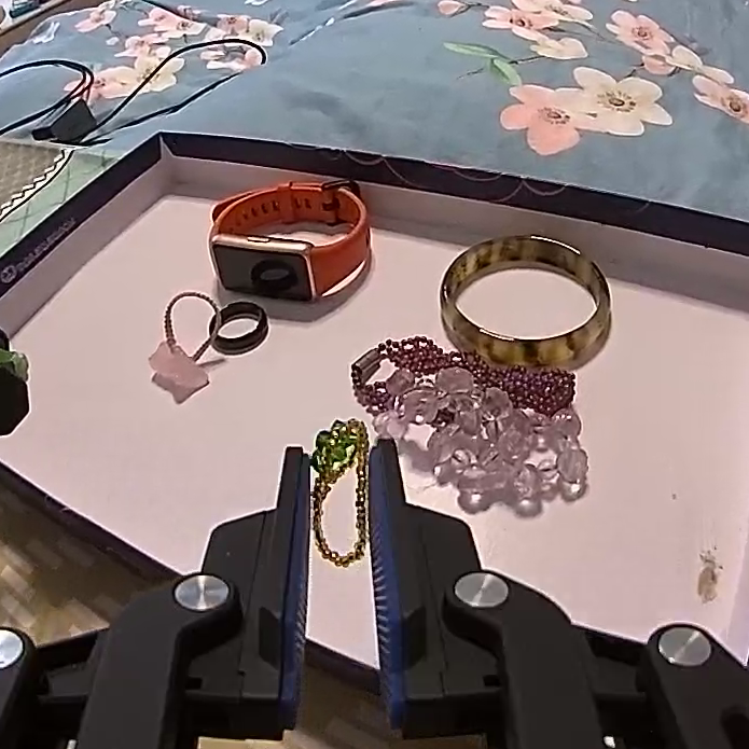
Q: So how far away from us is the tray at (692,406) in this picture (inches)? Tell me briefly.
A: The estimated depth of the tray at (692,406) from the camera is 7.4 in.
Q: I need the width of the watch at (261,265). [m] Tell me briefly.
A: The breadth of the watch at (261,265) is about 0.062 m.
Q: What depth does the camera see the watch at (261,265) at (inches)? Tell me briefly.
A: The watch at (261,265) appears at a camera distance of 9.9 in.
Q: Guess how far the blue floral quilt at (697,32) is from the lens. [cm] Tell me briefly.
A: Along the camera's viewing axis, the blue floral quilt at (697,32) is 63.9 cm out.
